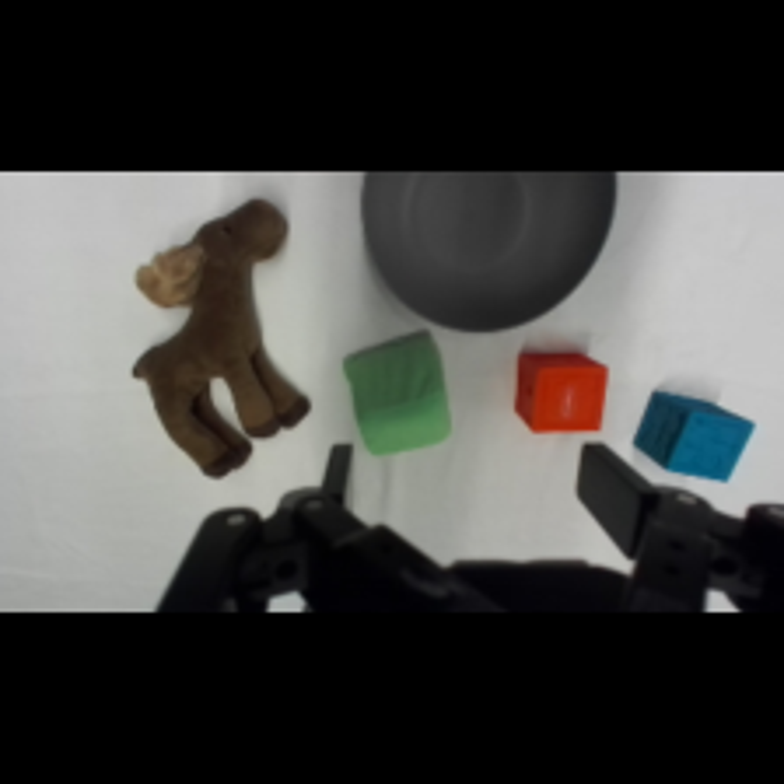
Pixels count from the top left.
**check: width of the green block near (x=400, y=393) < 10 cm?**
yes

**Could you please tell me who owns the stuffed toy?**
Sorry, I can't tell from the photo.

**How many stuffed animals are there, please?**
Just one.

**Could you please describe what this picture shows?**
A robot's black gripper is over a white surface holding a brown plush animal, a dark round bowl, and green, red and blue blocks.

